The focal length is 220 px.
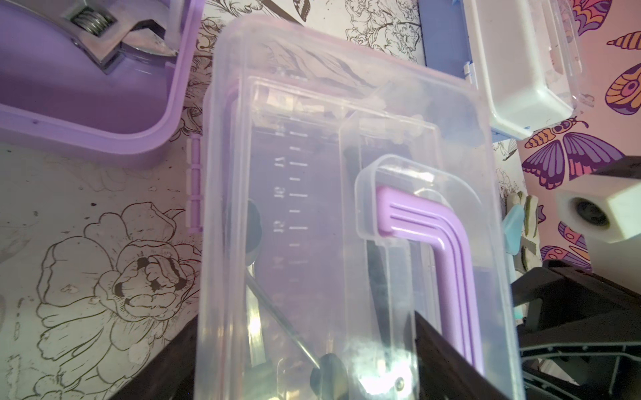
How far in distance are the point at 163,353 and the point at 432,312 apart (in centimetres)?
10.1

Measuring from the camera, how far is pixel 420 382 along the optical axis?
83mm

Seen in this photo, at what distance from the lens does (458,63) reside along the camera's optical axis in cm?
33.6

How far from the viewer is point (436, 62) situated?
366 mm

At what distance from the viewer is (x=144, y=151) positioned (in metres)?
0.110

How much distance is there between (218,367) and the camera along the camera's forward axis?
0.072 meters

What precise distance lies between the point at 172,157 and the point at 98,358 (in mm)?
130

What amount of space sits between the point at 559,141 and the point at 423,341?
0.699m

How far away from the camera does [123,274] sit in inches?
5.94

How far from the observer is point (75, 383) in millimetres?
133

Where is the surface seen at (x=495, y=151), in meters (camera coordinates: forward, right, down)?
(0.482, 0.398, -0.090)

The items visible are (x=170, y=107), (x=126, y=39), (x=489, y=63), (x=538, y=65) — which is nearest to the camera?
(x=170, y=107)

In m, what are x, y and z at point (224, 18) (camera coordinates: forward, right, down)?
(0.211, -0.081, -0.157)

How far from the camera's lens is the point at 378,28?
329mm

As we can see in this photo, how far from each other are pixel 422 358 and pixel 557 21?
550 millimetres

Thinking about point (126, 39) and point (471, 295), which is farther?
point (126, 39)

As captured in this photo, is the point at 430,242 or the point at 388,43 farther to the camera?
the point at 388,43
